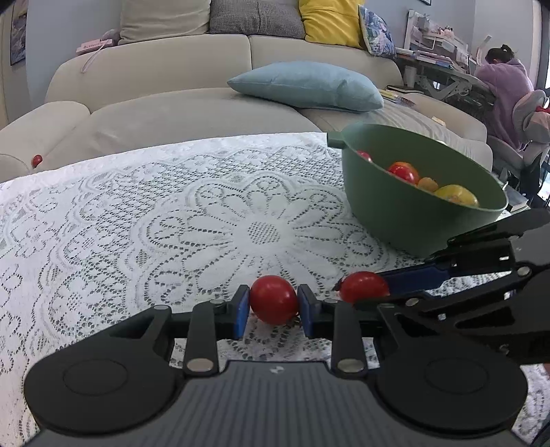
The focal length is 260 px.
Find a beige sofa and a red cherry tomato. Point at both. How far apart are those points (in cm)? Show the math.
Beige sofa: pixel (172, 103), depth ≈ 61.5 cm
Red cherry tomato: pixel (273, 303), depth ≈ 13.8 cm
Difference across the image ≈ 49.0 cm
Depth difference = 61.5 − 13.8 = 47.7 cm
Total distance = √(difference across the image² + depth difference²) = √(49.0² + 47.7²) = 68.4 cm
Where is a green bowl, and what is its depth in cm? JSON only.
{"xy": [395, 213], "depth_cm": 19.2}
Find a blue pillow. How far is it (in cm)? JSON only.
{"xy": [309, 86], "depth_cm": 63.4}
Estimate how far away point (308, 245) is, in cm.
23.1
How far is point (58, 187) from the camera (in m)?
0.286
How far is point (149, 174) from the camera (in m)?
0.319
